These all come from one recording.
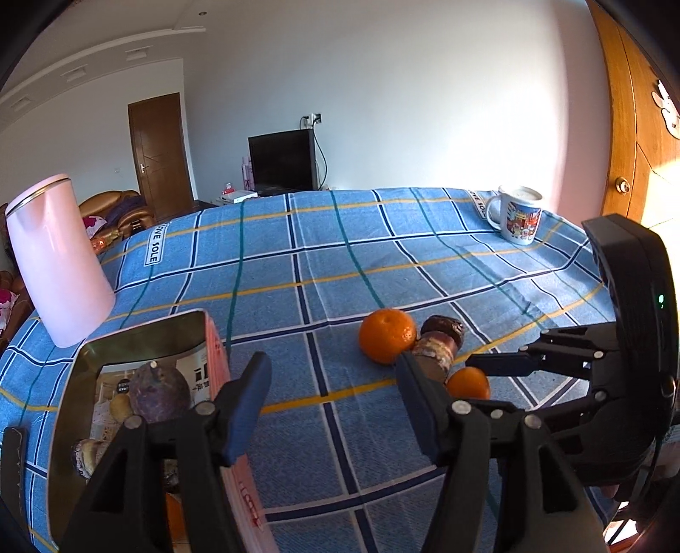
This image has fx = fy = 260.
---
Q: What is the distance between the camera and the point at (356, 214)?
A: 0.413 meters.
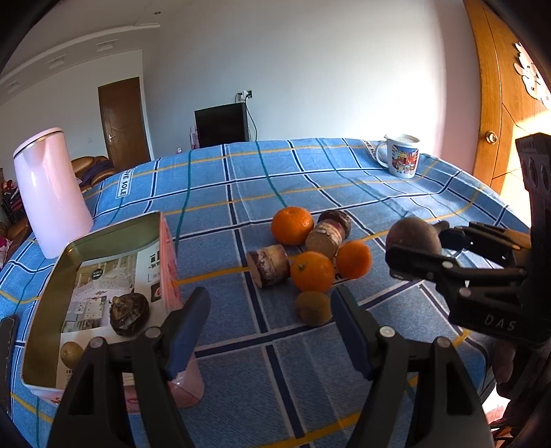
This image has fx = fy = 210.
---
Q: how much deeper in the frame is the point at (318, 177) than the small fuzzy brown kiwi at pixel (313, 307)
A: 0.265 meters.
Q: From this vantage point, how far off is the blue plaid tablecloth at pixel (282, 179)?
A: 0.397 meters.
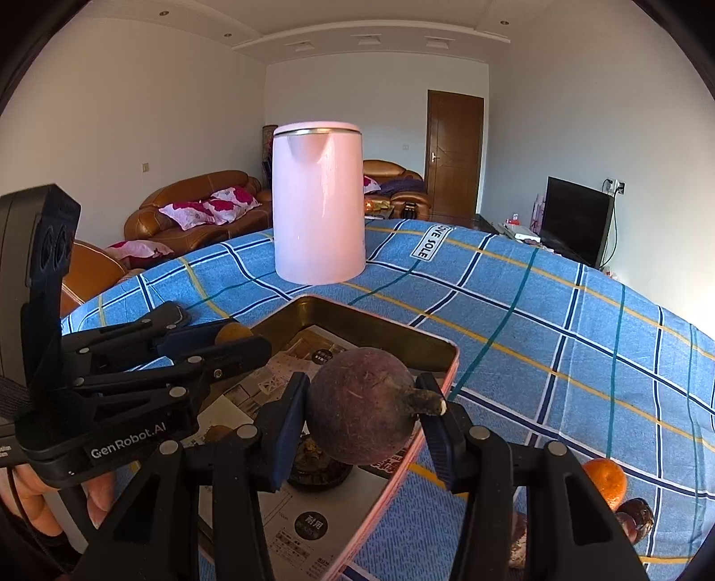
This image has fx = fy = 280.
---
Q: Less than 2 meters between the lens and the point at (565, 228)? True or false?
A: True.
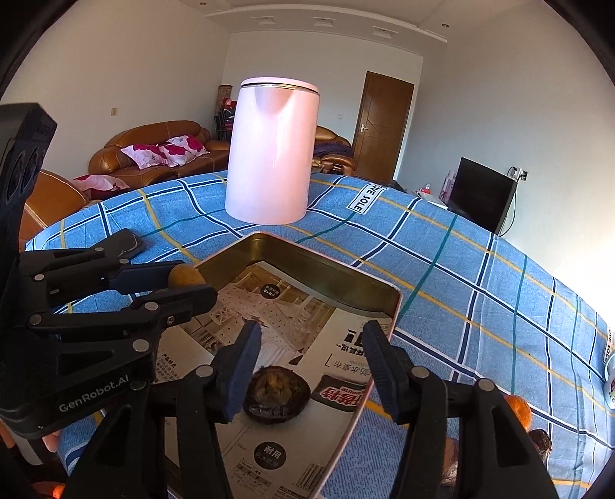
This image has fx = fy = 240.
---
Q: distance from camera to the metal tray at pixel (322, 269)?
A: 0.214 meters.
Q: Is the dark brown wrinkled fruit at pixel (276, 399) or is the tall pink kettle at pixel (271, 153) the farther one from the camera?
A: The tall pink kettle.
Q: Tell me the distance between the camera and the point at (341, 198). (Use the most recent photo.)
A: 0.413 meters.
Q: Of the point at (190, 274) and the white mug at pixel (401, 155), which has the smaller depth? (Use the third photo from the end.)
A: The point at (190, 274).
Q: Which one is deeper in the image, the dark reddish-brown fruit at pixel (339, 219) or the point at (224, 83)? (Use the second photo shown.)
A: The point at (224, 83).
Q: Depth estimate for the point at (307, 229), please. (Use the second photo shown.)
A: 0.215 meters.
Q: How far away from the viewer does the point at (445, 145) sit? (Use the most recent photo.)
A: 2.229 meters.
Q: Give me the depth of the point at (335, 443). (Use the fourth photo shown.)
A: 0.112 meters.
